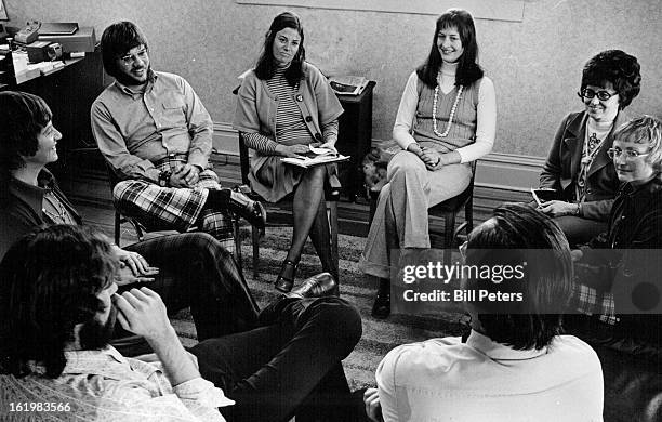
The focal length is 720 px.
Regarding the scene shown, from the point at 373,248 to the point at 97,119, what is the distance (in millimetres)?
1001

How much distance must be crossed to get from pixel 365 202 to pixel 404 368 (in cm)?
213

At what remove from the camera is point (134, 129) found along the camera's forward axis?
241cm

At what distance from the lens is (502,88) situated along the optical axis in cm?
311

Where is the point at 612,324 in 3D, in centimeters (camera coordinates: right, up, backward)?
(70, -28, -178)

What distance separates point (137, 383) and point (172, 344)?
0.09m

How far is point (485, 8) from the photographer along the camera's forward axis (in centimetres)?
303

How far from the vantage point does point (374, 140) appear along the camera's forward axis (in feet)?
11.2

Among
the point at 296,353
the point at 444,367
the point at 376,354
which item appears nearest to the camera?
the point at 444,367

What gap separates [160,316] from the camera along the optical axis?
1152 millimetres

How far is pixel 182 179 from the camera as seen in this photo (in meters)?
2.40

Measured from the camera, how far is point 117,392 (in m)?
1.05

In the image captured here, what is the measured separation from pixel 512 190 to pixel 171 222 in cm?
167

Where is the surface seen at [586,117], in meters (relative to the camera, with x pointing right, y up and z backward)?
(0.80, 0.29, -2.25)

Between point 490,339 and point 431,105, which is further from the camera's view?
point 431,105

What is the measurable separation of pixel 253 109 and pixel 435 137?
2.17 feet

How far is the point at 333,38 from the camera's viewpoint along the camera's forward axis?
3.30 m

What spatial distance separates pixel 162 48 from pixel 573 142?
1992mm

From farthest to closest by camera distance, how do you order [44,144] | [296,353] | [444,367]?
[44,144]
[296,353]
[444,367]

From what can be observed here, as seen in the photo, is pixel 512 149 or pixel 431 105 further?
pixel 512 149

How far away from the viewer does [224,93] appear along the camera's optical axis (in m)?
3.46

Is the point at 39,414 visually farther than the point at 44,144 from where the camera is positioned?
No

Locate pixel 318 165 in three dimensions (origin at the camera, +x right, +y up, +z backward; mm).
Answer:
(-43, 160, -2514)
